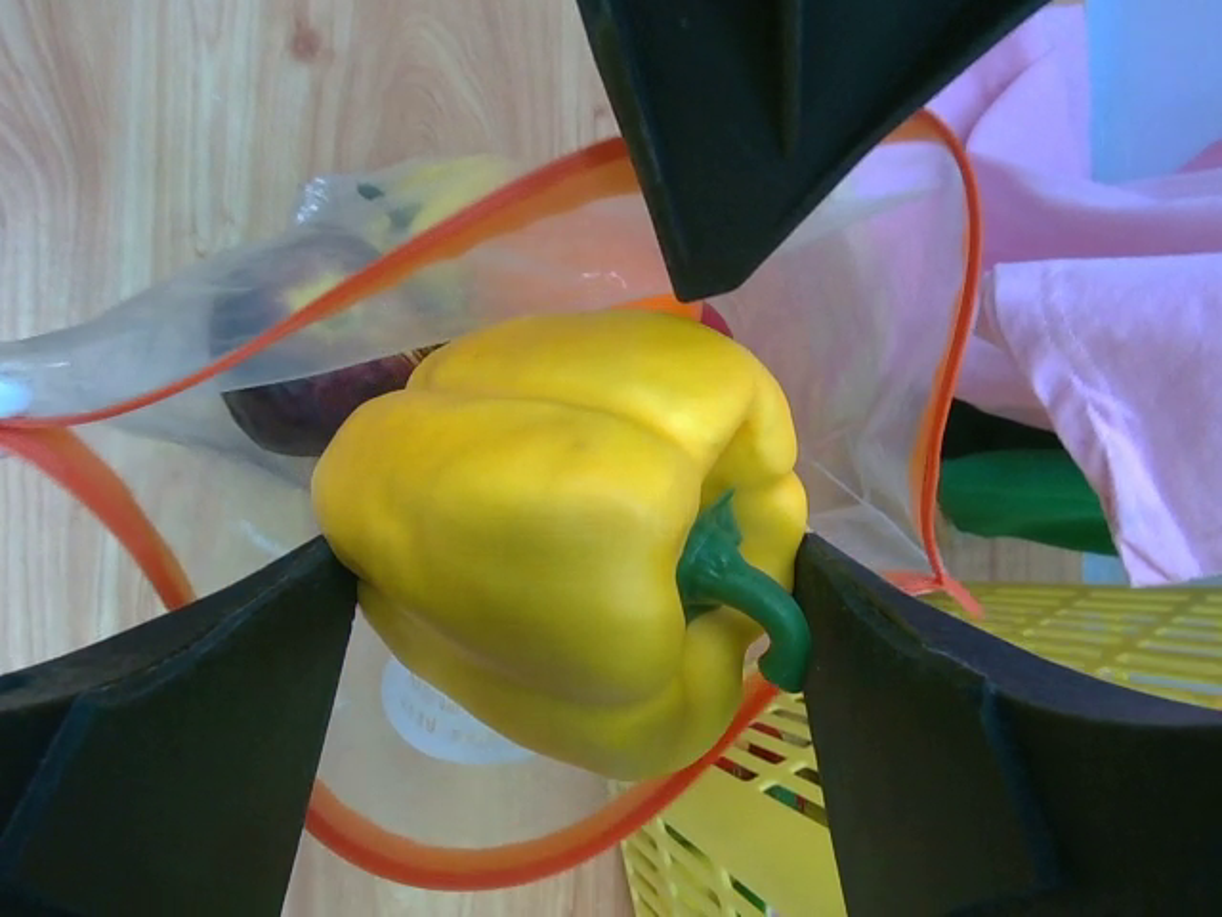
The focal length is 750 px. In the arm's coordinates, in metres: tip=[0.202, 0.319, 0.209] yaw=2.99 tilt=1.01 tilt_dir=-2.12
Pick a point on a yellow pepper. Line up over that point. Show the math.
Yellow pepper: pixel (554, 516)
Going straight down, the gripper lands at: (573, 551)
Gap right in the image ≈ -0.026 m
Gap up in the image ≈ 0.009 m
Image right, in the arm's axes = (cos(yaw), sin(yaw)) = (cos(2.99), sin(2.99)) = (-0.989, 0.151)
Image up, in the arm's axes = (-sin(yaw), cos(yaw)) = (-0.151, -0.989)
Move = gap right × image right + gap up × image up = -0.026 × (-0.989, 0.151) + 0.009 × (-0.151, -0.989) = (0.024, -0.013) m
Goal = tip + move = (0.202, 0.319) + (0.024, -0.013) = (0.226, 0.306) m
Distance to move = √(0.024² + (-0.013)²) = 0.027 m
Lined up before moving (within 0.02 m)? 0.027 ≥ 0.02, so no
